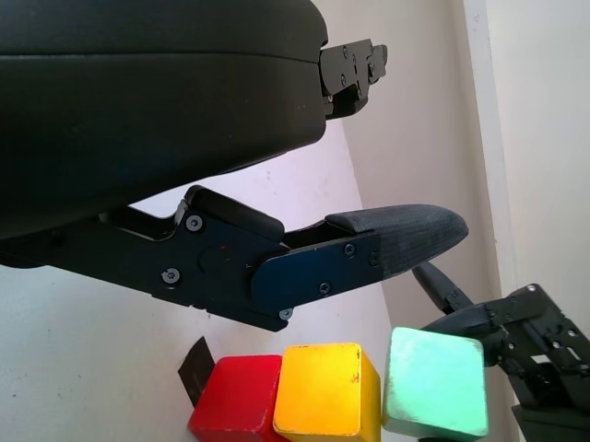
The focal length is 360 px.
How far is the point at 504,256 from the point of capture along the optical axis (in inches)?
15.70

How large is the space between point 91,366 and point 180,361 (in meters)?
0.049

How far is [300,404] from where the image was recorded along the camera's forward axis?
0.588 feet

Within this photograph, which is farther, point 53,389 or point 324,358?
point 324,358

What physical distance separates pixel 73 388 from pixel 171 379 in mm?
50

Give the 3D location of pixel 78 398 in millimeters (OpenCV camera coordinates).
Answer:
(-87, 73, 144)

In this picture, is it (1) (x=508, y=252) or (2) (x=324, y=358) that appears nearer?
(2) (x=324, y=358)

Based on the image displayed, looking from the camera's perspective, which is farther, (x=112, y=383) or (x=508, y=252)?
(x=508, y=252)

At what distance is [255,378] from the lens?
7.66 inches

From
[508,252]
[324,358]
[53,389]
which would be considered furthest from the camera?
[508,252]

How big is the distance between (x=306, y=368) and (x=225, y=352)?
59 mm

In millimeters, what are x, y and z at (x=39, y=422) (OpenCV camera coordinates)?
(-94, 75, 132)

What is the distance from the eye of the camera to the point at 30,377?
5.18 inches

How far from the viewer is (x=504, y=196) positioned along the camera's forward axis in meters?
0.382

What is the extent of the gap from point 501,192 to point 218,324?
12.82 inches

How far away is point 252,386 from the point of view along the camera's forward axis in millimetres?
192

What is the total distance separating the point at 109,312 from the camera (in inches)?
6.34

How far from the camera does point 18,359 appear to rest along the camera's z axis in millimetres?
129

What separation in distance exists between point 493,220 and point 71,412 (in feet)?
1.318

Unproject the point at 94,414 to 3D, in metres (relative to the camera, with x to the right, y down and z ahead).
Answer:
(-0.083, 0.082, 0.148)

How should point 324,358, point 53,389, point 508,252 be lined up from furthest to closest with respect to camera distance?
point 508,252 > point 324,358 > point 53,389

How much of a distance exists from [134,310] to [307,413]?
0.098m

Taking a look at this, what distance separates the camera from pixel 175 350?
18.9cm
